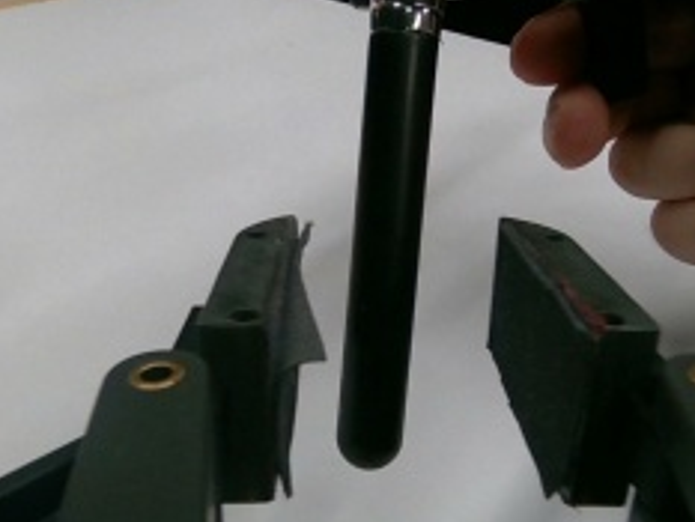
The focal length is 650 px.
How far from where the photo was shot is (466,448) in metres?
0.174

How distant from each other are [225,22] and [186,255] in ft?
0.944

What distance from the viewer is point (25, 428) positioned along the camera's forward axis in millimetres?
161

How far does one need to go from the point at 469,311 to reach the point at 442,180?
9.2cm

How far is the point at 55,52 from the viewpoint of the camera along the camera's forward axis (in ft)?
1.234

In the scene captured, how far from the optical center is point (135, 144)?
11.49 inches

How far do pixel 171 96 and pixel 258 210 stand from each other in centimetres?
12.1

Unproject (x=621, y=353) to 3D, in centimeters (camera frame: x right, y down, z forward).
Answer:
(2.8, 0.9, 6.6)

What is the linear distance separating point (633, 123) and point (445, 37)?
0.330m

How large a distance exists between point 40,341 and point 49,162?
11.2 centimetres

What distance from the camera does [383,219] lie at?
9.2cm

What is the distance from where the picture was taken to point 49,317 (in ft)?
0.637

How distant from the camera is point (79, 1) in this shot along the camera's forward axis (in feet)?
1.521

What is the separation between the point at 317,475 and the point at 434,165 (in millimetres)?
183

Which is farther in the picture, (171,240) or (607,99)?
(171,240)

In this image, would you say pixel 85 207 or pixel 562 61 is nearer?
pixel 562 61

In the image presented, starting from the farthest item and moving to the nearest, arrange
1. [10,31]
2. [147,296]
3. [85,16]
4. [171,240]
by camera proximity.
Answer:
[85,16], [10,31], [171,240], [147,296]

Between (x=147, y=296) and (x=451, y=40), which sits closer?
(x=147, y=296)

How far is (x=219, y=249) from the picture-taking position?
23.4cm

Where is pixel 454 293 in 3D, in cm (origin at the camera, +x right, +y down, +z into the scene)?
(3.7, 1.1, 22.8)

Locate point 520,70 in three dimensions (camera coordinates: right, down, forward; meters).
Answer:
(0.045, -0.049, 0.166)

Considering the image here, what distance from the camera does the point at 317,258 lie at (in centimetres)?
23.6

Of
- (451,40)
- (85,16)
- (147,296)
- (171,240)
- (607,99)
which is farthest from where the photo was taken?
(451,40)
